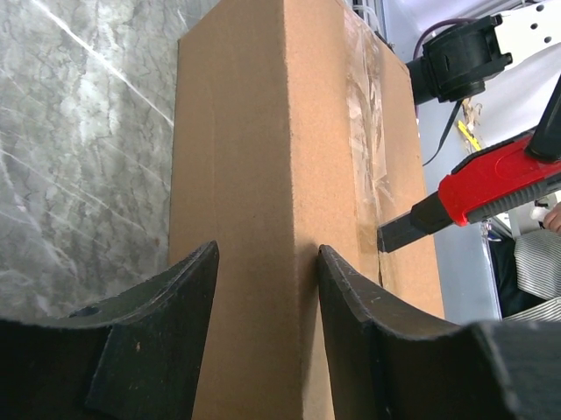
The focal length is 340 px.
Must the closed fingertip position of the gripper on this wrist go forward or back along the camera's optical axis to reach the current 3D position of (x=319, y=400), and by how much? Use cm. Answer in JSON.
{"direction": "back", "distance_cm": 1.8}

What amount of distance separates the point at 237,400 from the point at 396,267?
11.4 cm

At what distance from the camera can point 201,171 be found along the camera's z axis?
196 mm

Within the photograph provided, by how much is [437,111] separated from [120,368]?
77.7cm

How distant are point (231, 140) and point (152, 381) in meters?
0.128

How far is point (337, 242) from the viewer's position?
0.161 metres

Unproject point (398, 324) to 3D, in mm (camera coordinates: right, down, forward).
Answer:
(24, 23, 69)

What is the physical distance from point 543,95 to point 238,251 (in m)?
1.081

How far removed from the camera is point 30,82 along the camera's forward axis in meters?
0.173

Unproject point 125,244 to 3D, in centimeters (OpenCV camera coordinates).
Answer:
(-8.7, 1.8, 19.3)

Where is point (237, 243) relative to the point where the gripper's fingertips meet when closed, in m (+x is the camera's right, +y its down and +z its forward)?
(-0.014, -0.003, 0.013)

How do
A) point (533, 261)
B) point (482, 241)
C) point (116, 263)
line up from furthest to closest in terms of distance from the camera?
1. point (533, 261)
2. point (482, 241)
3. point (116, 263)

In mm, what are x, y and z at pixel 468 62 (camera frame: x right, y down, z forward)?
(229, -182, 412)

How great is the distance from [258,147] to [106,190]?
93 mm

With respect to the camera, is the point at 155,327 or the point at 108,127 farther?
the point at 108,127

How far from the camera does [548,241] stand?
0.980 m

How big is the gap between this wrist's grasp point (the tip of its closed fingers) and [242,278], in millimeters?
18

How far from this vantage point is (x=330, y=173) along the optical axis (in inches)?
6.61

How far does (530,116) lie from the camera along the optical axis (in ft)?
3.020

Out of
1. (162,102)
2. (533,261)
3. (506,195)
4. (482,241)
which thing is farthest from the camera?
(533,261)

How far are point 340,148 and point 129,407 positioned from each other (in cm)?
14.6

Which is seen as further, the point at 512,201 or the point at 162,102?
the point at 162,102

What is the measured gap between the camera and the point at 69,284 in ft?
0.553

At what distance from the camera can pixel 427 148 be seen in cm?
61.5

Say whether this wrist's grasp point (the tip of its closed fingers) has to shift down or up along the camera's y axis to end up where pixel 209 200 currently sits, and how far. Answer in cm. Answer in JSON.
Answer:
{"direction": "up", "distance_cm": 2.4}

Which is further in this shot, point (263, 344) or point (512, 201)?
point (512, 201)

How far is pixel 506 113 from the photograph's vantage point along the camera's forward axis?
3.121 feet
